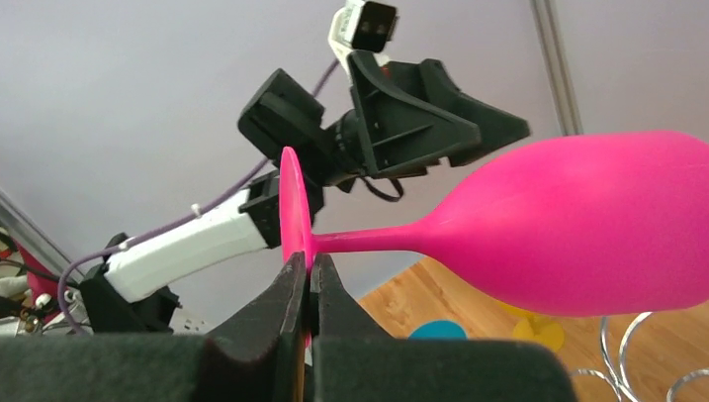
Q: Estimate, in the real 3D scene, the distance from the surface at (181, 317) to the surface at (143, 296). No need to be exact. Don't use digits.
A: ten centimetres
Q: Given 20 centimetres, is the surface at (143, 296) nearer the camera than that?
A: no
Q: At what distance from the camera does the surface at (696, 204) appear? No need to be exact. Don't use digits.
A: sixteen centimetres
